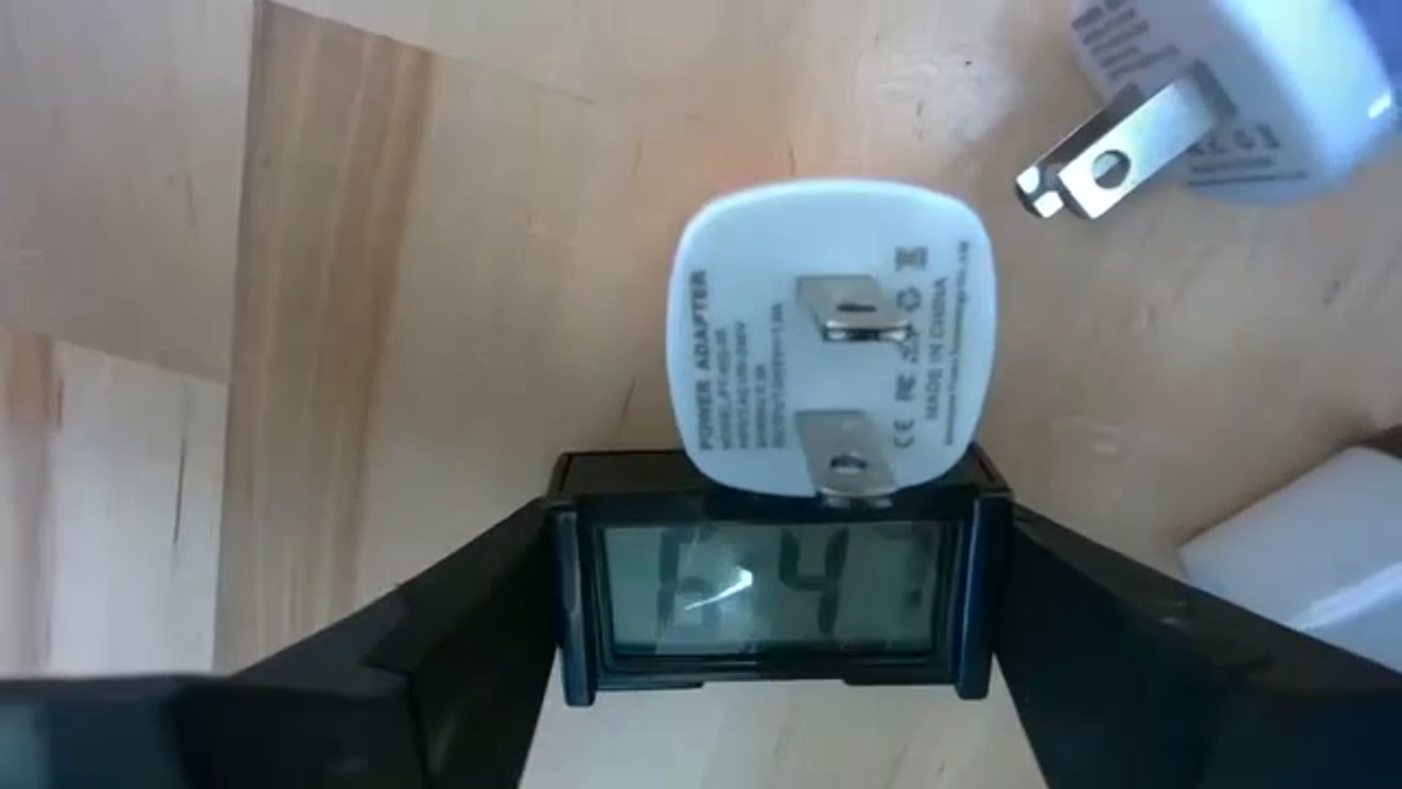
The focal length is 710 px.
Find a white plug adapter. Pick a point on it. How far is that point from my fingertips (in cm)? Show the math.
Where the fingertips would meet: at (773, 525), depth: about 11.0 cm
White plug adapter: at (829, 329), depth: about 6.2 cm
Forward = object depth - fingertip depth = 6.2 - 11.0 = -4.8 cm
Right of the fingertips: about 0.0 cm
Down from the fingertips: about -2.5 cm
Straight-line distance = sqrt(forward^2 + right^2 + down^2) = sqrt((-4.8)^2 + 0.0^2 + (-2.5)^2) = 5.4 cm
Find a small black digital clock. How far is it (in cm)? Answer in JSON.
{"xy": [772, 590], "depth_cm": 9.5}
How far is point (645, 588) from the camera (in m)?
0.095
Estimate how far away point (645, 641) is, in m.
0.097
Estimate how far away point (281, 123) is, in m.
0.088
